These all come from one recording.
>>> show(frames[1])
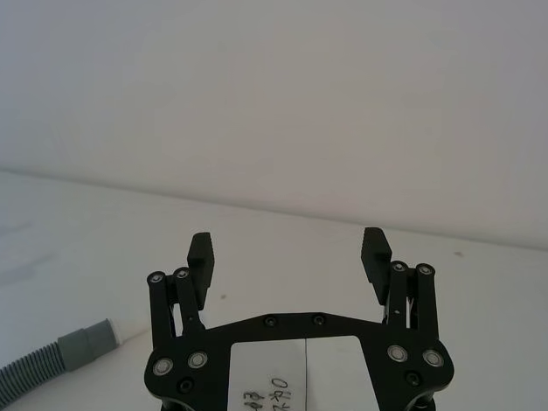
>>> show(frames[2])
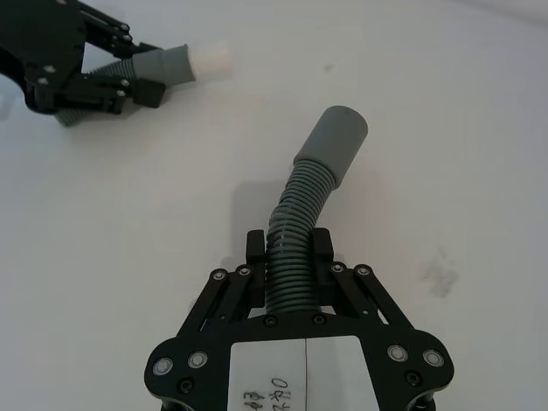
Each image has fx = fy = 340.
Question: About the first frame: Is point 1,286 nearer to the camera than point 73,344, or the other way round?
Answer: Point 73,344

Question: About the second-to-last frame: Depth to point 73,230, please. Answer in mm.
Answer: 393 mm

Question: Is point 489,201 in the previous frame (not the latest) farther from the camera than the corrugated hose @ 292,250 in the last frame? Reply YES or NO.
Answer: YES

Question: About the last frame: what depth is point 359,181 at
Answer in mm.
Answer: 189 mm

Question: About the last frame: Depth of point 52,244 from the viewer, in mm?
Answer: 183 mm

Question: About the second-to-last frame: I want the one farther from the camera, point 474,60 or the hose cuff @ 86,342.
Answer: Point 474,60

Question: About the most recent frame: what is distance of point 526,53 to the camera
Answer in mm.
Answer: 231 mm

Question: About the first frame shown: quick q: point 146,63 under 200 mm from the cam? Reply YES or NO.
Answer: NO

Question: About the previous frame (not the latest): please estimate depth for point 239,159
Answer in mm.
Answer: 449 mm

